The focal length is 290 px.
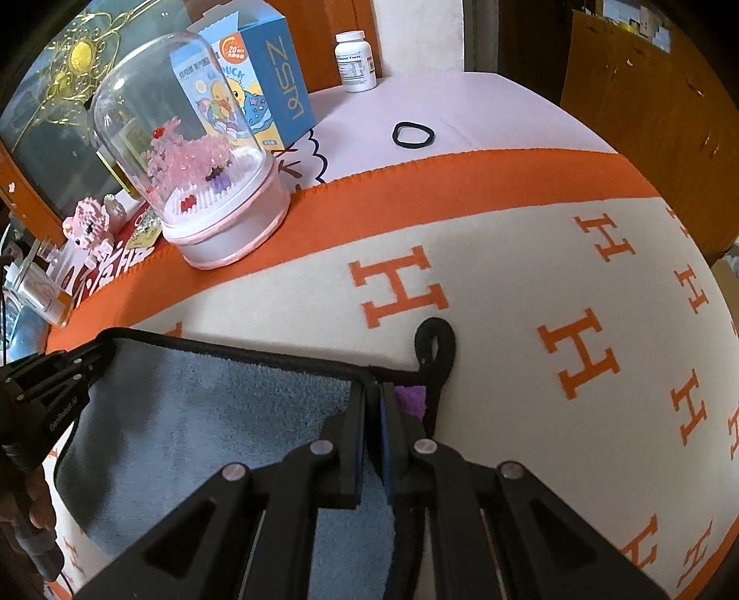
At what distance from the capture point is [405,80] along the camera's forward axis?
0.331 metres

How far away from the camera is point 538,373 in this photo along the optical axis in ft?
0.418

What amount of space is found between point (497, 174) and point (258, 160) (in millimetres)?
186

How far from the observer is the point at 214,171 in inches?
5.95

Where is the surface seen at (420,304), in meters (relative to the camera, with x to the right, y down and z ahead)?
(0.028, -0.007, 0.154)

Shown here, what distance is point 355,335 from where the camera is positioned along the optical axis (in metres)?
0.151

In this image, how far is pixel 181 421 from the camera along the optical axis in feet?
0.433

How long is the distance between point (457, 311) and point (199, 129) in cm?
18.6

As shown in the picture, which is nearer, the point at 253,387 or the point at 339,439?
the point at 339,439

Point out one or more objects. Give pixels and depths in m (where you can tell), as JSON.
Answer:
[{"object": "black hair tie", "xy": [413, 135]}, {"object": "white pill bottle", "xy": [355, 60]}, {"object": "towel", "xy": [208, 415], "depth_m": 0.132}]

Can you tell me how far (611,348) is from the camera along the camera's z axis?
0.124 metres

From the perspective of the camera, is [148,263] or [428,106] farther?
[428,106]

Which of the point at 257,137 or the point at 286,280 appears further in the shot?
the point at 257,137

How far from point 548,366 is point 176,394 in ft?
0.705

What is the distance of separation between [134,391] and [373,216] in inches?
8.42

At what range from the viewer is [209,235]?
0.161m

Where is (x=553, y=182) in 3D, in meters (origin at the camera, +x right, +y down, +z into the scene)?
(0.158, -0.117, 0.187)

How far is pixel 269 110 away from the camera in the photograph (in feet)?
0.690
